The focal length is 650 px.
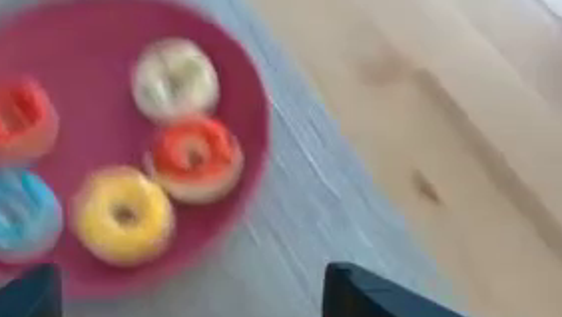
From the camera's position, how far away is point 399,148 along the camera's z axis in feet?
1.265

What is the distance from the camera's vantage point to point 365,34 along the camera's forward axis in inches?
16.77

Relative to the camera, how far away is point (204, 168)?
34.2 centimetres

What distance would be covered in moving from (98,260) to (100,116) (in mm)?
91

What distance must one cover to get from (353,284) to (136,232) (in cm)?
24.0

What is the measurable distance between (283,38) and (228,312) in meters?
0.180

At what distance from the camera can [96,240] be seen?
320 millimetres

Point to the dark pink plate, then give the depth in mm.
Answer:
[90,32], 395 mm

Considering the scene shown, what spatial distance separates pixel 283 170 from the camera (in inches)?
14.58

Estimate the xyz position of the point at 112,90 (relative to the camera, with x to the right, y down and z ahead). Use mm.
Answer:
(-101, -41, 380)

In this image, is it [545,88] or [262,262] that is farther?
[545,88]

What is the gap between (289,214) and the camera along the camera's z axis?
35.7 centimetres

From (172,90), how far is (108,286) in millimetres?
119

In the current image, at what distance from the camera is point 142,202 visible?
33.1 cm

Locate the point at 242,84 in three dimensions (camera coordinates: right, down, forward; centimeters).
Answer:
(-2.4, -4.2, 37.6)

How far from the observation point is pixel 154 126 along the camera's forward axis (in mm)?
367

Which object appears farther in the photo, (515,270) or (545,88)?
(545,88)

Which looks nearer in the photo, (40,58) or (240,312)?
(240,312)
